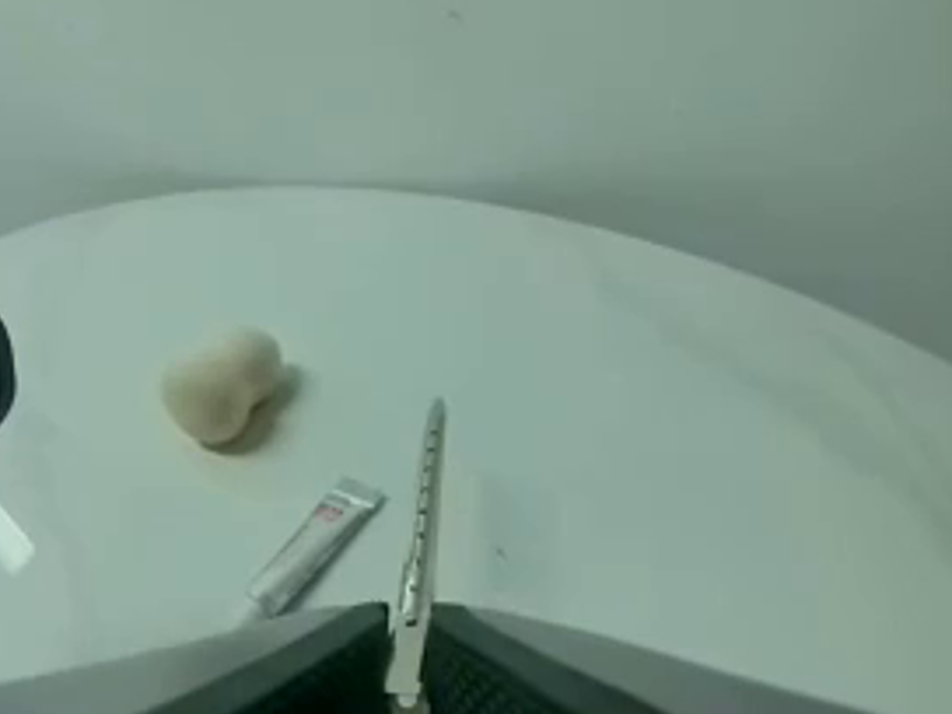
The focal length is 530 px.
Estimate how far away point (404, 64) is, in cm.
35.5
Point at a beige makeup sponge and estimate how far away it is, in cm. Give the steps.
Pixel: (225, 390)
Endpoints: (181, 426), (270, 337)
Size in pixels = √((270 − 181)² + (426 − 337)²) = 126 px
Real size ≈ 5.4 cm
Distance from the camera = focal length × real size / size in pixels = 530 × 5.4 / 126 = 22.7 cm
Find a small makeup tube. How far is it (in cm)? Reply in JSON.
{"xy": [316, 547], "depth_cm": 18.2}
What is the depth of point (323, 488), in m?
0.20
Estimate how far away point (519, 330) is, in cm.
25.9
